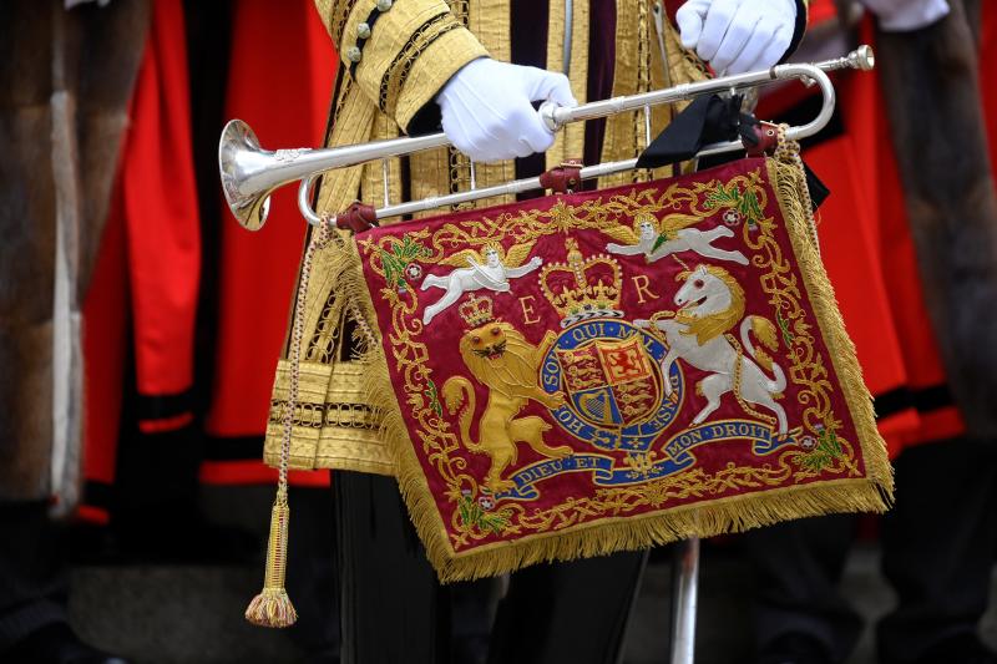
| the white glove at pixel (500, 109) depth from viewpoint | 2.22 meters |
| the spot at pixel (520, 384) depth | 2.27 meters |
| the spot at pixel (451, 398) depth estimate | 2.27 meters |
| d(the white glove at pixel (500, 109), the spot at pixel (723, 492)) | 0.48 meters |
| the spot at pixel (723, 492) z distance from camera | 2.31 meters |
| the spot at pixel (481, 417) depth from viewpoint | 2.27 meters |
| real distance the spot at pixel (451, 398) to the spot at pixel (520, 384) | 0.07 meters |
